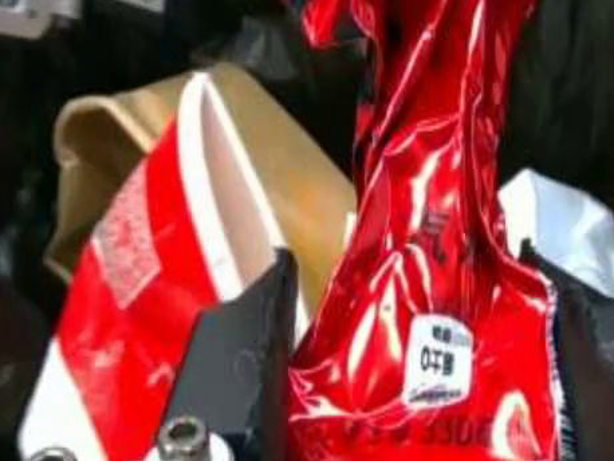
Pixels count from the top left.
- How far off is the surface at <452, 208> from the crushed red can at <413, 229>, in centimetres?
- about 0.8 centimetres
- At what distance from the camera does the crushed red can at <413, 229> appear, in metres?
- about 0.116 metres
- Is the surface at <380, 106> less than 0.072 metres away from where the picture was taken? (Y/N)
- N
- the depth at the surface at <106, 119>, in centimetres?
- about 22.2 centimetres
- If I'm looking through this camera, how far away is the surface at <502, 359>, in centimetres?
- about 11.0 centimetres
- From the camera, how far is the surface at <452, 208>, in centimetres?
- about 11.6 centimetres
